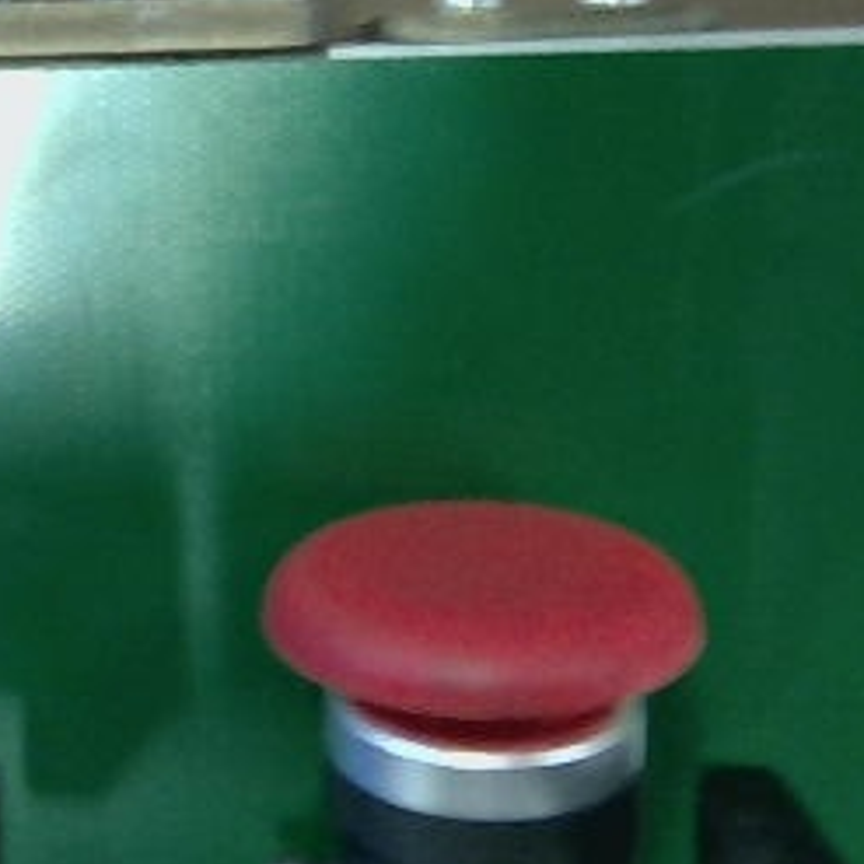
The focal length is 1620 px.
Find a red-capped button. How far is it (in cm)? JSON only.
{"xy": [487, 613], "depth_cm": 15.8}
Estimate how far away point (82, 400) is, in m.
0.178
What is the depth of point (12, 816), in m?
0.183
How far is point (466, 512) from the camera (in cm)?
17.7
